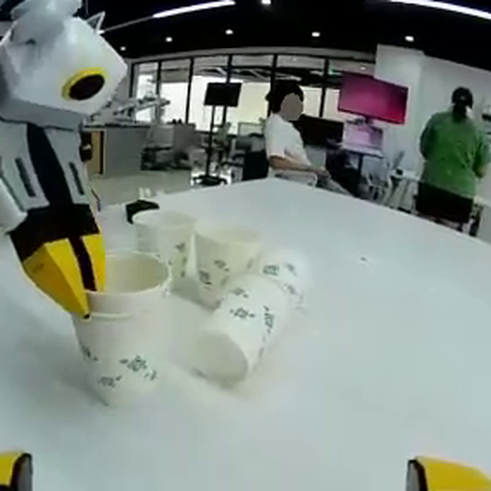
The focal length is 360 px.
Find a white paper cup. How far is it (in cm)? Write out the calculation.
Location: (252, 316)
Endpoints: (212, 378), (271, 281)
Apparent span = √((271 − 212)² + (378 − 281)²) = 114 px
Real span ≈ 10.2 cm
Distance = focal length × real span ÷ apparent span = 360 × 10.2 ÷ 114 = 32.2 cm
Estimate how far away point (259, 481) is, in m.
0.21
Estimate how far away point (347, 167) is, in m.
3.31
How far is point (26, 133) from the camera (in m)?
0.19
